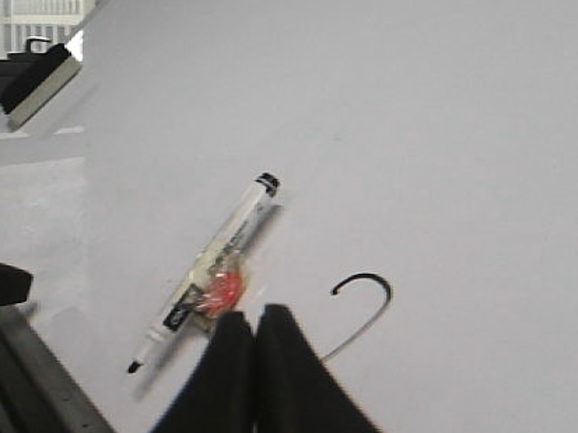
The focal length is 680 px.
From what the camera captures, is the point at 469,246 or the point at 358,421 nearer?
the point at 358,421

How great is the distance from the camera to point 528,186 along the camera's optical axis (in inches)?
12.89

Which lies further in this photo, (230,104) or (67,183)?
(67,183)

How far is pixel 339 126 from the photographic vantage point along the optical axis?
0.443 m

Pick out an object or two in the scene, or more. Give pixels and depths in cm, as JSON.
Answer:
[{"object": "board eraser", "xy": [38, 84], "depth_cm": 83.3}]

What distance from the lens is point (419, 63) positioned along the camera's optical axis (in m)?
0.434

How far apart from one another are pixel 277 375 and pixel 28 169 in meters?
0.697

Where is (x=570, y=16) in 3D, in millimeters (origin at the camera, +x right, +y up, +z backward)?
(154, 110, -380)

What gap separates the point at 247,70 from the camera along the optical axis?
1.861ft

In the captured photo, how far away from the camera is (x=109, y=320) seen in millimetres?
463

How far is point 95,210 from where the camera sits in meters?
0.578

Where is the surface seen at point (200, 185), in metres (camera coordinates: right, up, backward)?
(-0.065, 0.023, -0.502)

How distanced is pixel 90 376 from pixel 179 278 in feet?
0.270

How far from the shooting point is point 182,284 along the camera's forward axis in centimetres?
39.7

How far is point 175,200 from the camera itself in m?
0.510

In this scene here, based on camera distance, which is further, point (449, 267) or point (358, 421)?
point (449, 267)

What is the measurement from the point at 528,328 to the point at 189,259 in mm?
232
